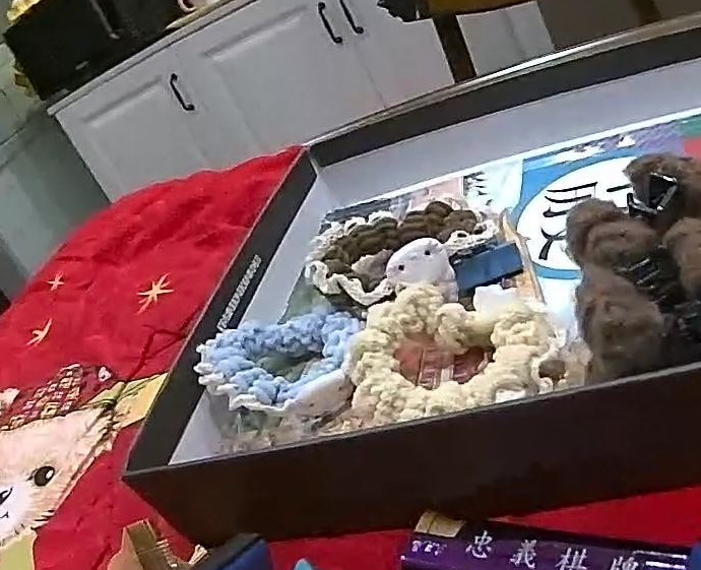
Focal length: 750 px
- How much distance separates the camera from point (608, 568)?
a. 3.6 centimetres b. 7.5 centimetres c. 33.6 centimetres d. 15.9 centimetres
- d.
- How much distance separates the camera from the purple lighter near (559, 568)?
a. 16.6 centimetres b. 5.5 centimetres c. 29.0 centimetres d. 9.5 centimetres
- a.
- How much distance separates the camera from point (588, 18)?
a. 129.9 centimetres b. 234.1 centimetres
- a.
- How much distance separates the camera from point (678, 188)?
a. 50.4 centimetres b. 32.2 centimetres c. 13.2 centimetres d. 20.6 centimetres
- d.
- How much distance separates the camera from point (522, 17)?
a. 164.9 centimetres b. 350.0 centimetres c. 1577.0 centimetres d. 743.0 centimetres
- a.
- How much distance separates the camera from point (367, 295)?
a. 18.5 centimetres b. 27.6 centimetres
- b.
